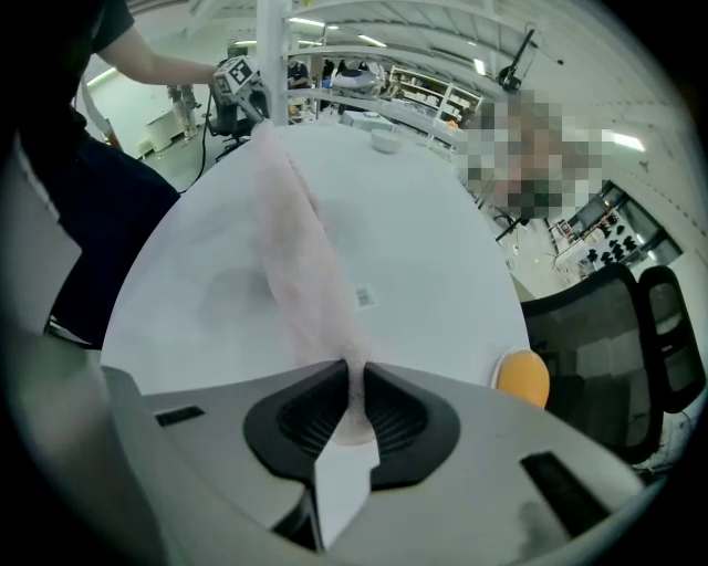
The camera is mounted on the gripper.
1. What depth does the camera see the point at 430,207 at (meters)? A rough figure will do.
0.31
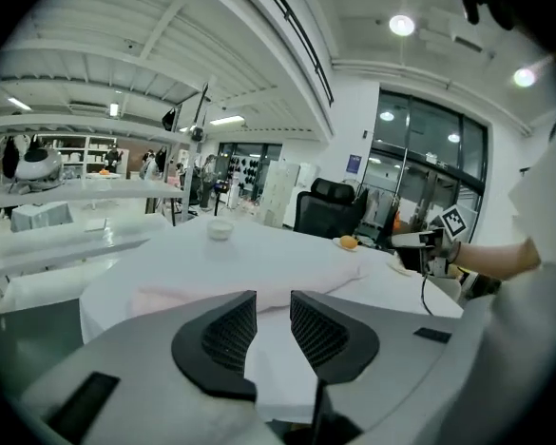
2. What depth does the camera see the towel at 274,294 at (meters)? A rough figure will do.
0.30
